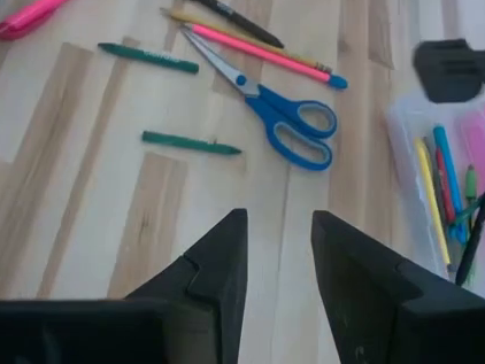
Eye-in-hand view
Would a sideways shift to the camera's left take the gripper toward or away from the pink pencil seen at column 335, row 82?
away from
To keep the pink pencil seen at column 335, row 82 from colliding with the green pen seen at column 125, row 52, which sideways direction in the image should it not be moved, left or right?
left
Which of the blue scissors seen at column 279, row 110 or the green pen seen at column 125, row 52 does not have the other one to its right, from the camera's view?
the blue scissors
